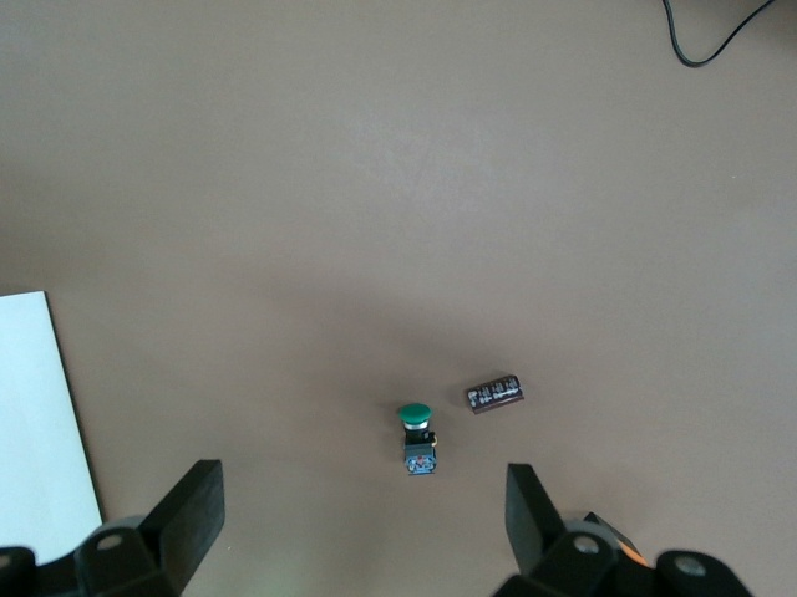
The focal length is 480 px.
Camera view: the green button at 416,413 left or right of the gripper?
My answer: right.
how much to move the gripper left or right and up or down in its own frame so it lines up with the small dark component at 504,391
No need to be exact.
Go 13 cm to the right and 9 cm down.
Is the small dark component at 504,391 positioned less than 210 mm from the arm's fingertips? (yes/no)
no
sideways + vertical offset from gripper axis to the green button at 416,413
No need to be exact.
The alignment correction needed for the green button at 416,413 in the gripper's frame is 3 cm to the right and 12 cm down.
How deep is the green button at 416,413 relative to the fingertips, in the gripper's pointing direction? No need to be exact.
It's 39 cm.
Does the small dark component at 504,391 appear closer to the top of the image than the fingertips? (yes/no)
Yes.
